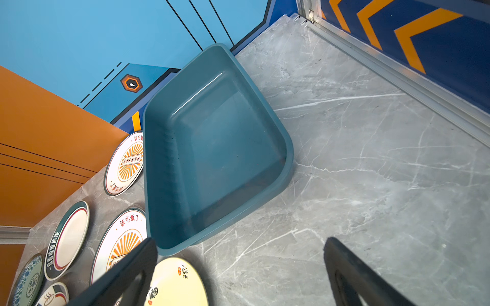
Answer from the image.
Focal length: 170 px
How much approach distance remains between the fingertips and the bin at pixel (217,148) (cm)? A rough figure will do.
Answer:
Approximately 25 cm.
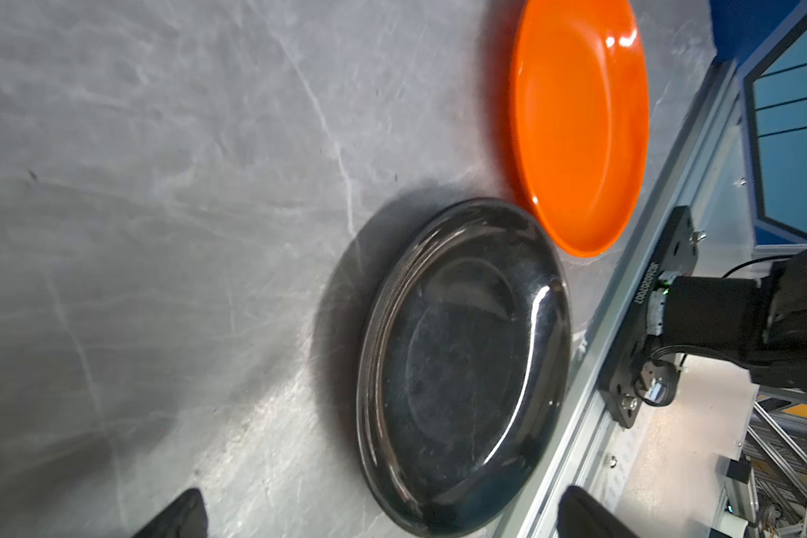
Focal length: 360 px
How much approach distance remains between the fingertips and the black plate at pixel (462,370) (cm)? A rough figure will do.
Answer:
Approximately 9 cm.
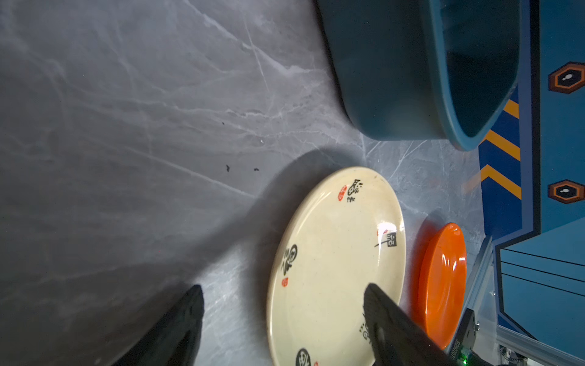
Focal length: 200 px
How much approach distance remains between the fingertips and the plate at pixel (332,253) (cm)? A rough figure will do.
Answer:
Approximately 5 cm.
